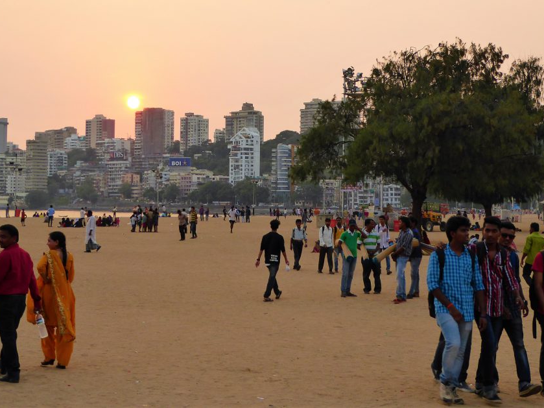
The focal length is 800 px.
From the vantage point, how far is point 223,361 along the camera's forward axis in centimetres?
902

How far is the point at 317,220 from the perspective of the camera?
197 feet

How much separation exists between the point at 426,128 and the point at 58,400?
101 feet

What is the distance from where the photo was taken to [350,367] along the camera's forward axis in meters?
8.75

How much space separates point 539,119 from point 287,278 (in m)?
22.9

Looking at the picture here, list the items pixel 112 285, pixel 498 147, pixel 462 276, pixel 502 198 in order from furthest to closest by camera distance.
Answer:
pixel 502 198 > pixel 498 147 > pixel 112 285 > pixel 462 276

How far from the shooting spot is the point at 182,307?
14.0m

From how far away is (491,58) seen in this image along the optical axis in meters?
39.9

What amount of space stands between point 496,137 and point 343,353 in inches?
1129

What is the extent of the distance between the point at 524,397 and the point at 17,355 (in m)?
4.78

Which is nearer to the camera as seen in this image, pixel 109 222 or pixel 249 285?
pixel 249 285

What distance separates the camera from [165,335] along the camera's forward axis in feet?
35.9

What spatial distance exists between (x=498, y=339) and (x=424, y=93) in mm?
31961

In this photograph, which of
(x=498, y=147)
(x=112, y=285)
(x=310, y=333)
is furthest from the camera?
(x=498, y=147)

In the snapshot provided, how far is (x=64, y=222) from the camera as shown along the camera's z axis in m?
51.6

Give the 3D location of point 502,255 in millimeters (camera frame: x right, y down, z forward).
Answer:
(2057, 458, 7169)

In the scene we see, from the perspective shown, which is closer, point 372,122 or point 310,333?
point 310,333

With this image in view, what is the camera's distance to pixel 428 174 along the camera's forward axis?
3812cm

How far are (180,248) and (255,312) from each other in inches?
762

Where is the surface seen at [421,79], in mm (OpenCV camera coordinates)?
(7159, -5976, 38523)

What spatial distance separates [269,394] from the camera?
24.3 feet

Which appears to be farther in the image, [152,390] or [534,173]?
[534,173]

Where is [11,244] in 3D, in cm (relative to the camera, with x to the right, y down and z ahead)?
(-256, 40, 791)
